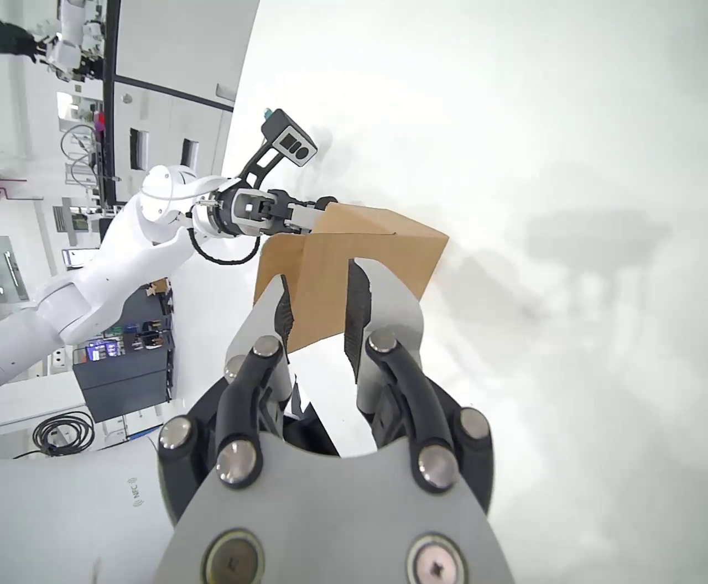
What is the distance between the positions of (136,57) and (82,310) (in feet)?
1.96

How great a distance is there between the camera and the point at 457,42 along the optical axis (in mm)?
212

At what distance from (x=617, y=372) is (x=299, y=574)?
217mm

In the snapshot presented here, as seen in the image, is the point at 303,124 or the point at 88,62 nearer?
the point at 303,124

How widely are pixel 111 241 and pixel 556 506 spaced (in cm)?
59.0

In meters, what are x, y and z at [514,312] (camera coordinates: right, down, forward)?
(0.139, 0.022, 0.202)

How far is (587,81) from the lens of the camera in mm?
152

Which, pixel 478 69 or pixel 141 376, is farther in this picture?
pixel 141 376

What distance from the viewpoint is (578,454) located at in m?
0.17

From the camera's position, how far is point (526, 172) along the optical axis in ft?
0.61

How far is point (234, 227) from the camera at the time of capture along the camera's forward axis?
32.6 centimetres

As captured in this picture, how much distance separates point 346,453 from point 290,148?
1.365ft

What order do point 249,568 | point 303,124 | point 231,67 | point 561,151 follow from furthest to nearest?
point 231,67 → point 303,124 → point 561,151 → point 249,568

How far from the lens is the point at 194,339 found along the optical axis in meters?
3.38

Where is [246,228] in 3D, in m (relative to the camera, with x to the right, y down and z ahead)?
(-0.105, -0.065, 0.309)

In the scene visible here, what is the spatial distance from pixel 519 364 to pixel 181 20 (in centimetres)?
92.8

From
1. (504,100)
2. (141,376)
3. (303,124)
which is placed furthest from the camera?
(141,376)

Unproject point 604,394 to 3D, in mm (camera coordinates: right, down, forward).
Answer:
(178, 72, 161)

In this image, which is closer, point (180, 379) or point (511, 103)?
point (511, 103)

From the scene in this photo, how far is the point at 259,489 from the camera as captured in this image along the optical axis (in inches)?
2.19

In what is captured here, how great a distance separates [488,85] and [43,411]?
6.11 metres

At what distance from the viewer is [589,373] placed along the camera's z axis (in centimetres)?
16.7

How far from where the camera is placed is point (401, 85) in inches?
10.22
